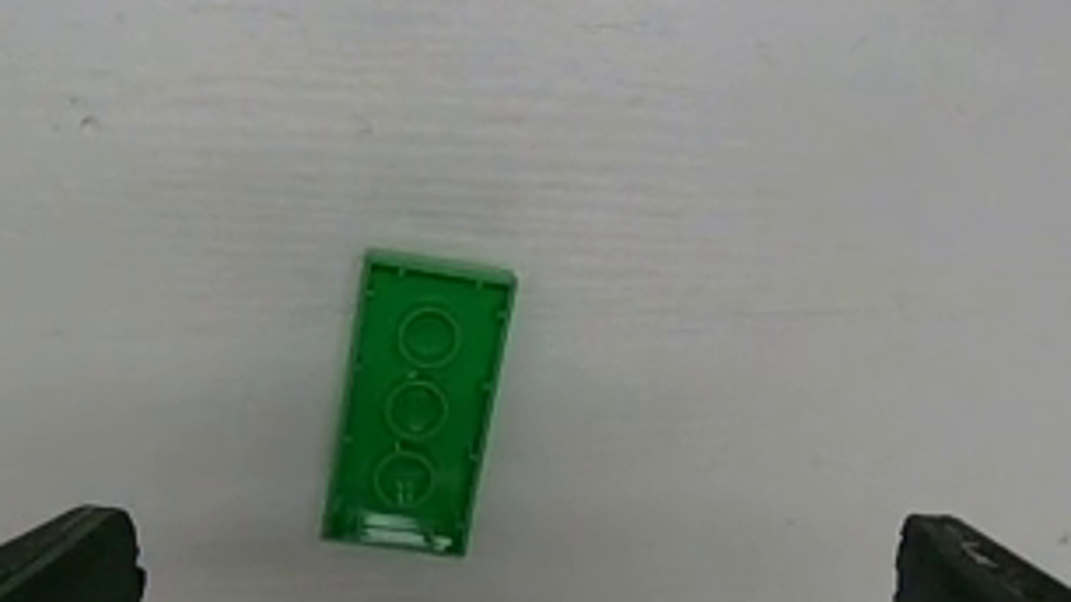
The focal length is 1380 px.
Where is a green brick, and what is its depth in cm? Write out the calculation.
Pixel: (432, 320)
Opposite edges: (346, 393), (488, 416)
Span in pixels = sqrt((488 - 346)^2 + (416 - 393)^2) = 144 px
True span ≈ 3.1 cm
Distance = focal length * true span / span in pixels = 1380 * 3.1 / 144 = 29.7 cm
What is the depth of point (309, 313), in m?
0.295
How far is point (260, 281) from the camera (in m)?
0.291
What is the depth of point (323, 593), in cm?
31.4
